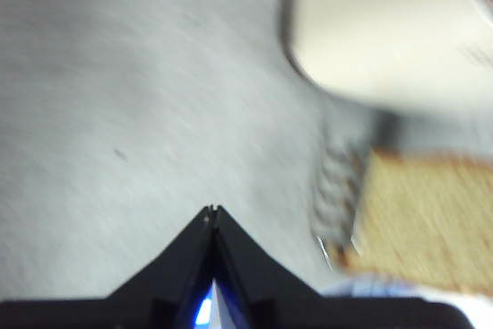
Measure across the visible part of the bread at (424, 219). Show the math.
Physical size ≈ 9.8 cm
Edge pixels: (413, 281), (436, 156)
Size in the image = √((436 − 413)² + (281 − 156)²) = 127 px
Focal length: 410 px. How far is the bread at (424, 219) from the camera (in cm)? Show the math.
Depth = focal length × physical size ÷ size in the image = 410 × 9.8 ÷ 127 = 31.6 cm
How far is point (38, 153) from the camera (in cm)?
27.6
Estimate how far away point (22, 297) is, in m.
0.267
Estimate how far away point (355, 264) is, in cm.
35.4
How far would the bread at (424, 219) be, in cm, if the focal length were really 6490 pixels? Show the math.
Depth = focal length × physical size ÷ size in the image = 6490 × 9.8 ÷ 127 = 500.8 cm
